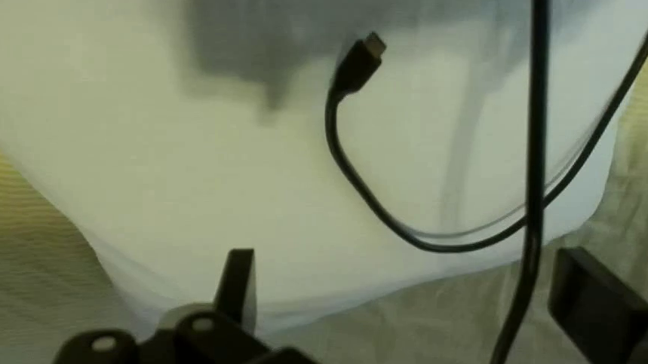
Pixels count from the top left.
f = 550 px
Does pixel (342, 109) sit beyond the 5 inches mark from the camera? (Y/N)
Y
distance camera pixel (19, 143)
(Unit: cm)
23.2 centimeters
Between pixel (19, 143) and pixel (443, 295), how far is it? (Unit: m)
0.603 meters
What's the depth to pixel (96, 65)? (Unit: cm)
20.3 centimeters
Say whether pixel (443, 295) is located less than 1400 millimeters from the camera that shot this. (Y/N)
Y
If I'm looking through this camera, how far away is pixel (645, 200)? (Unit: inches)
26.6 inches
